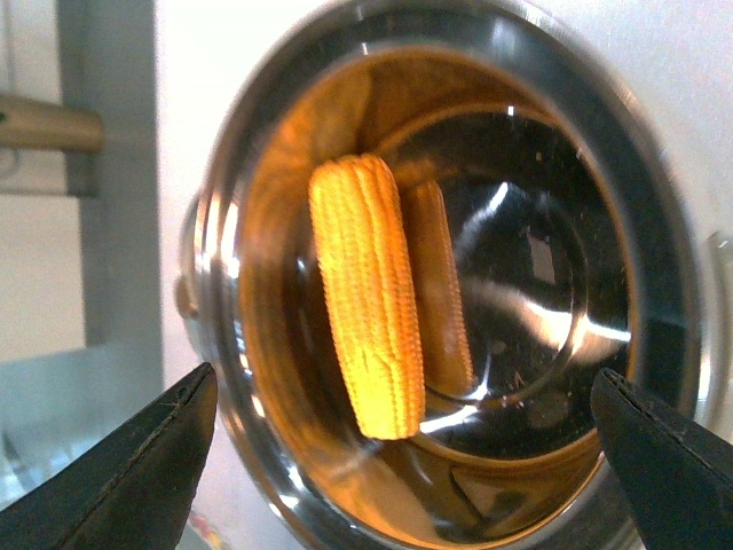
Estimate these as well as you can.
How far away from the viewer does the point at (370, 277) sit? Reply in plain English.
From the viewpoint of this photo, the point at (370, 277) is 9.2 in away.

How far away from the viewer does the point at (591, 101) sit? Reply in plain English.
From the viewpoint of this photo, the point at (591, 101) is 4.7 in away.

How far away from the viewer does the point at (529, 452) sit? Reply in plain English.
From the viewpoint of this photo, the point at (529, 452) is 9.5 in away.

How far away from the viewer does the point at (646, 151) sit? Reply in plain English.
From the viewpoint of this photo, the point at (646, 151) is 4.4 in away.

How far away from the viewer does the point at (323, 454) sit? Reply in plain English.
From the viewpoint of this photo, the point at (323, 454) is 10.0 in away.

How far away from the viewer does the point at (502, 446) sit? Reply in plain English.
From the viewpoint of this photo, the point at (502, 446) is 10.0 in away.

